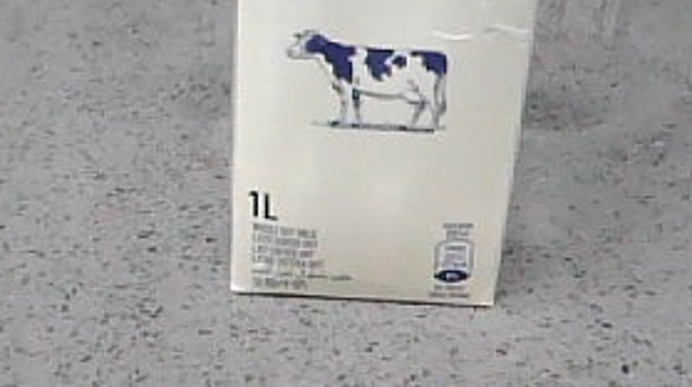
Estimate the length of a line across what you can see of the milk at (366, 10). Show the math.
Physical span ≈ 7.0 cm
Edge pixels: (237, 4), (534, 18)
Span in the image = √((534 - 237)² + (18 - 4)²) = 297 px
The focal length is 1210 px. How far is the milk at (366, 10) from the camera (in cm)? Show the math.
Distance from the camera = focal length · physical span / span in the image = 1210 · 7.0 / 297 = 28.5 cm
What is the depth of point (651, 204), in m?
0.394
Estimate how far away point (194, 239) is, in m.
0.361
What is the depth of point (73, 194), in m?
0.375
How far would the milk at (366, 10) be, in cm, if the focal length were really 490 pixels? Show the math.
Distance from the camera = focal length · physical span / span in the image = 490 · 7.0 / 297 = 11.5 cm
